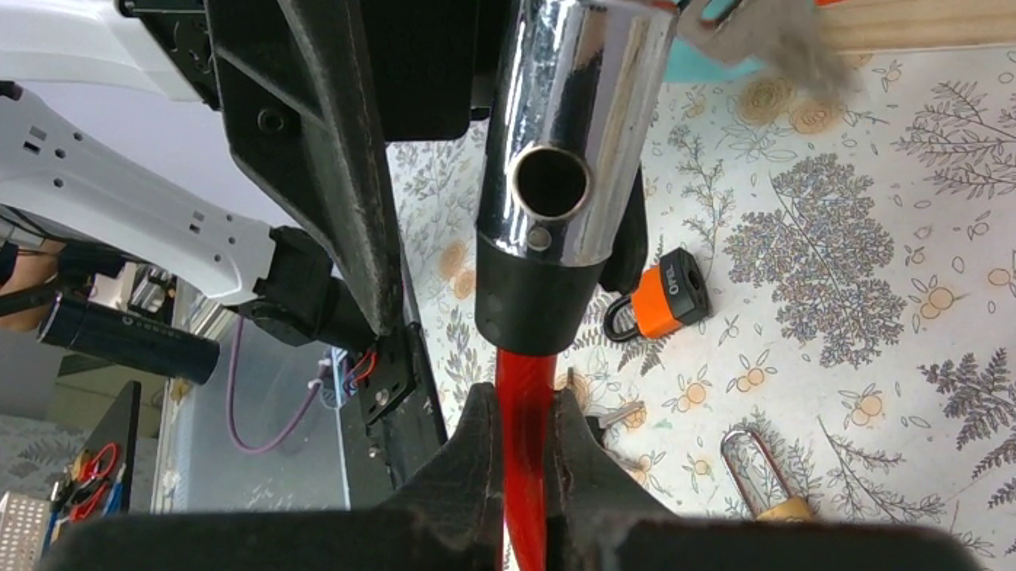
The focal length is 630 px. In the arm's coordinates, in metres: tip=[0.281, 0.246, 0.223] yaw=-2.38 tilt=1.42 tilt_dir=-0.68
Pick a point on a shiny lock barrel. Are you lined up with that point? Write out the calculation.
Shiny lock barrel: pixel (588, 37)
Spot straight below the gripper: (844, 527)
Error right in the image ≈ 0.059 m, after correcting for the viewing angle (in raw pixels, the point is left of the landing spot)
Error up in the image ≈ 0.028 m
Image right, in the arm's axes = (cos(yaw), sin(yaw)) = (cos(-2.38), sin(-2.38)) = (-0.724, -0.690)
Image up, in the arm's axes = (-sin(yaw), cos(yaw)) = (0.690, -0.724)
Move = error right × image right + error up × image up = 0.059 × (-0.724, -0.690) + 0.028 × (0.690, -0.724) = (-0.023, -0.061) m
Target = tip + move = (0.281, 0.246) + (-0.023, -0.061) = (0.258, 0.185) m
Distance to move = √((-0.023)² + (-0.061)²) = 0.065 m
Lined up (within 0.02 m)? 0.065 ≥ 0.02, so no
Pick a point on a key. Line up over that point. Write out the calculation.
Key: pixel (782, 29)
Spot straight below the gripper: (844, 527)
Error right in the image ≈ 0.046 m, after correcting for the viewing angle (in raw pixels, the point is left of the landing spot)
Error up in the image ≈ 0.251 m
Image right, in the arm's axes = (cos(yaw), sin(yaw)) = (cos(-2.38), sin(-2.38)) = (-0.724, -0.690)
Image up, in the arm's axes = (-sin(yaw), cos(yaw)) = (0.690, -0.724)
Move = error right × image right + error up × image up = 0.046 × (-0.724, -0.690) + 0.251 × (0.690, -0.724) = (0.140, -0.213) m
Target = tip + move = (0.281, 0.246) + (0.140, -0.213) = (0.421, 0.033) m
Distance to move = √(0.140² + (-0.213)²) = 0.255 m
Already lined up (within 0.02 m)? 0.255 ≥ 0.02, so no
